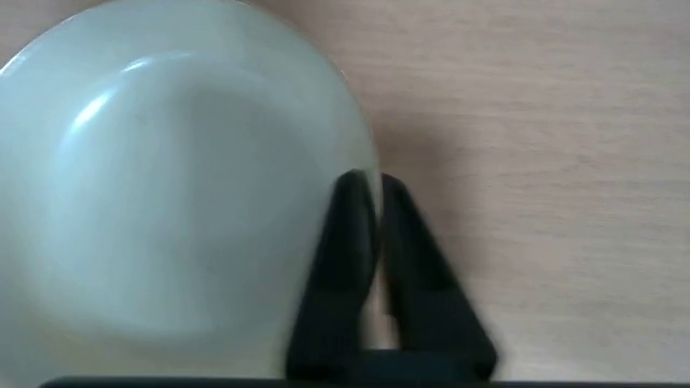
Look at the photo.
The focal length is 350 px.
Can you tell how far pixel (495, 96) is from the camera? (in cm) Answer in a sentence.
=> Relative to the camera, pixel (495, 96) sits at a depth of 14.4 centimeters.
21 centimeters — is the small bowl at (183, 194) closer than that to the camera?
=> Yes
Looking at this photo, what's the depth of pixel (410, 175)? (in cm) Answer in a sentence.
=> From the viewpoint of this photo, pixel (410, 175) is 14.6 centimeters away.
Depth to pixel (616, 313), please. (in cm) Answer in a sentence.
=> From the lens, pixel (616, 313) is about 13.5 centimeters away.
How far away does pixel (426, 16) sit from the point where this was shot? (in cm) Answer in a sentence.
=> By my estimate, pixel (426, 16) is 14.9 centimeters from the camera.
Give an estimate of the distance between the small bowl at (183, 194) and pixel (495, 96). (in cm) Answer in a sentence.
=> The Euclidean distance from the small bowl at (183, 194) to pixel (495, 96) measures 13.4 centimeters.
